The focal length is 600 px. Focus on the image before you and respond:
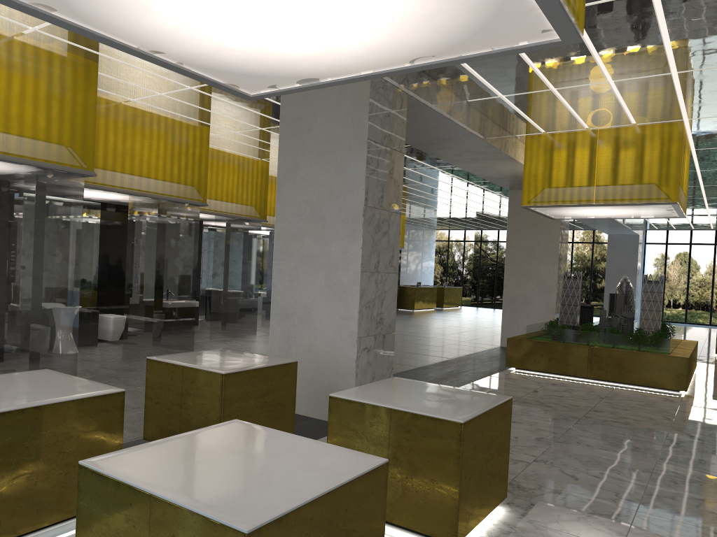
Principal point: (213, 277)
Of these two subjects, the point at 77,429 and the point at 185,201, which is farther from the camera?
the point at 185,201

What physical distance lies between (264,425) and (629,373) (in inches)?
425

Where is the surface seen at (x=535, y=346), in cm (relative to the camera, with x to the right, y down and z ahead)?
(800, 171, 1485)

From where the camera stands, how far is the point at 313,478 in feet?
11.4

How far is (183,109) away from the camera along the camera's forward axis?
13.8m

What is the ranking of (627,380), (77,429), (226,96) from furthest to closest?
(627,380) > (226,96) > (77,429)

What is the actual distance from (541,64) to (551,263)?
38.4 feet

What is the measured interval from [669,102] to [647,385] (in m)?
6.16

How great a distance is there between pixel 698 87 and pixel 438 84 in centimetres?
445

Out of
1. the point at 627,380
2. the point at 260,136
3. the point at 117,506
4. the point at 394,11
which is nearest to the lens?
the point at 117,506

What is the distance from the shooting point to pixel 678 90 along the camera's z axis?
10.9 m

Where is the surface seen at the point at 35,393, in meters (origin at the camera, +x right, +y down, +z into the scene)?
(-1.58, 1.03, 5.29)

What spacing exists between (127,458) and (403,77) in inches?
330

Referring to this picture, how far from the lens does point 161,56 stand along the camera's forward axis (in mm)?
5159

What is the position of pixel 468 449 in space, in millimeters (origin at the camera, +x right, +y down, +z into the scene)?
(2205, 1493, 5170)

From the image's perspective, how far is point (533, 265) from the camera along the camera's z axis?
65.3ft

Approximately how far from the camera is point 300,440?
4251 millimetres

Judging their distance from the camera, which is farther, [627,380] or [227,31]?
[627,380]

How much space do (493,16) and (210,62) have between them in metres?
2.28

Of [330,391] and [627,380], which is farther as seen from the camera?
[627,380]

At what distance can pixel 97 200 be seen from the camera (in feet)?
53.4

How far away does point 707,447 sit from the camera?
8.90 meters

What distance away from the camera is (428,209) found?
32.7 metres
